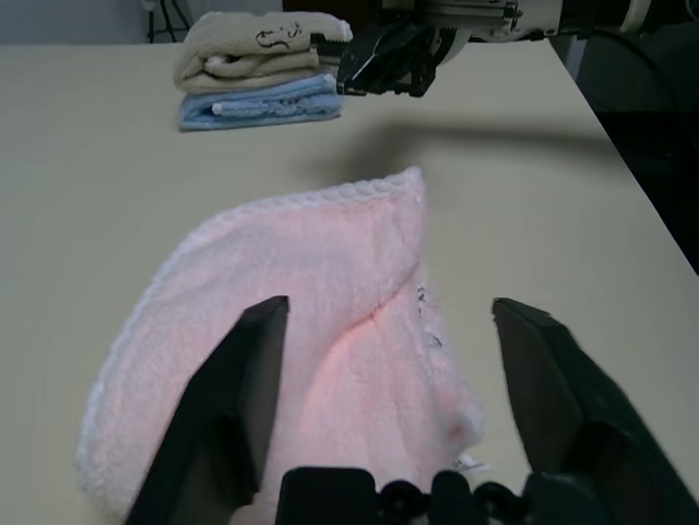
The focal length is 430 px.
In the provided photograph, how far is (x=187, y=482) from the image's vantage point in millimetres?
67

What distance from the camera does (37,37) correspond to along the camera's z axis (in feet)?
4.947

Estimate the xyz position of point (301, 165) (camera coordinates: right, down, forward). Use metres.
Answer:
(-0.042, -0.090, 0.382)

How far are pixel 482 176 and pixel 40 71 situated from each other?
2.375 feet

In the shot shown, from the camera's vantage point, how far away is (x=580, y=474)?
8.3 centimetres

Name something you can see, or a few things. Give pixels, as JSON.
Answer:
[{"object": "towel", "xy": [306, 316]}]

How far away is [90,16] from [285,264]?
6.624ft

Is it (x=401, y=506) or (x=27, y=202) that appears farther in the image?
(x=27, y=202)

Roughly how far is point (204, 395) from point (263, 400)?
18mm

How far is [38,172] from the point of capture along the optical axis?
0.401m

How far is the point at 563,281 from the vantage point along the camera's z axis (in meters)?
0.251

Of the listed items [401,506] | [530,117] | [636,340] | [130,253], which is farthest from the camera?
[530,117]

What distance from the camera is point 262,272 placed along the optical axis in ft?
0.617

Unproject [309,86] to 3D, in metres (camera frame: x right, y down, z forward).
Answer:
(-0.040, -0.183, 0.433)

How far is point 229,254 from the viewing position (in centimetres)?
20.1

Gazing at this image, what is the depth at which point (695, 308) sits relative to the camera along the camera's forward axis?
0.229 m

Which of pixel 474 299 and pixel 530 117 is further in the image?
pixel 530 117

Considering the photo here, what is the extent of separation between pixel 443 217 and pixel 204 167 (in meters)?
0.221
